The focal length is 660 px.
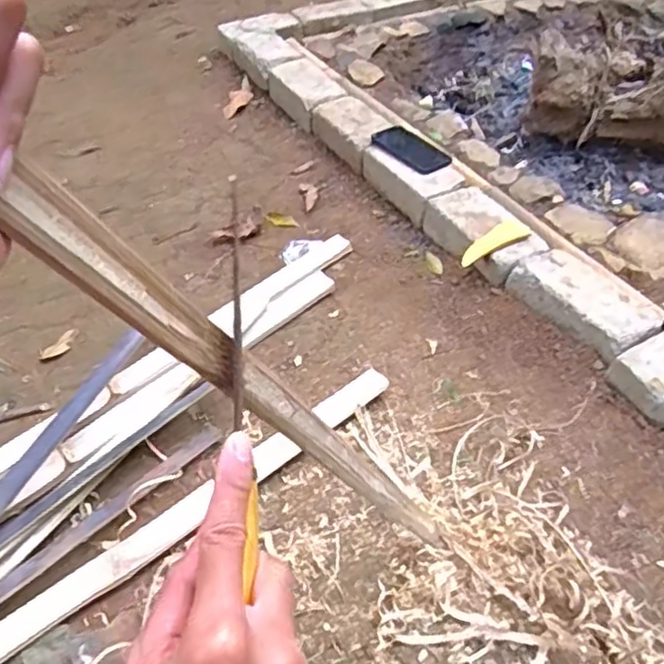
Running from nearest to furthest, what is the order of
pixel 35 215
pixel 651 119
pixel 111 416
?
pixel 35 215, pixel 111 416, pixel 651 119

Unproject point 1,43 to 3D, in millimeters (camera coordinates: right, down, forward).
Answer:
(-84, -73, 164)

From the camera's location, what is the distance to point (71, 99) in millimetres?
1702

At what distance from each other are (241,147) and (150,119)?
22.8 centimetres

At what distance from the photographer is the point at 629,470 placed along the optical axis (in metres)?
0.820

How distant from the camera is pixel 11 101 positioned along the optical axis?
17.6 cm

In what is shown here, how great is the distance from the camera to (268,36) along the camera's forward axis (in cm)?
168.2

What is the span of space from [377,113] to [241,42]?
501 millimetres

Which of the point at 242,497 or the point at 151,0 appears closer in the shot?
the point at 242,497

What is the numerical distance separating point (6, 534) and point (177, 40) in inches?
61.35

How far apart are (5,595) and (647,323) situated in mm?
871

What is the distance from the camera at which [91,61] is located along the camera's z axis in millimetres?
1851

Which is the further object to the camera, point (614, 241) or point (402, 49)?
point (402, 49)

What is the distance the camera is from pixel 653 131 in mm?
1381

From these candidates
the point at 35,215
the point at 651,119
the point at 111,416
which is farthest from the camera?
the point at 651,119

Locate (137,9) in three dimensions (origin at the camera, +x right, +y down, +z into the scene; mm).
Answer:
(-642, -1063, 2150)

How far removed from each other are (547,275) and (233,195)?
0.623 metres

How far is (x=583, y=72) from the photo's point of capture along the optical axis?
4.603 feet

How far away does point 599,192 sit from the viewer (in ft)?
4.664

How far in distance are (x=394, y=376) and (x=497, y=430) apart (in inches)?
6.80

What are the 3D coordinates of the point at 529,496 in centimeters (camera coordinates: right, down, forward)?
(23.2, 19.4, 78.4)

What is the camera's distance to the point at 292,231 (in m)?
1.211

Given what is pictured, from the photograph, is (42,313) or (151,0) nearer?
(42,313)
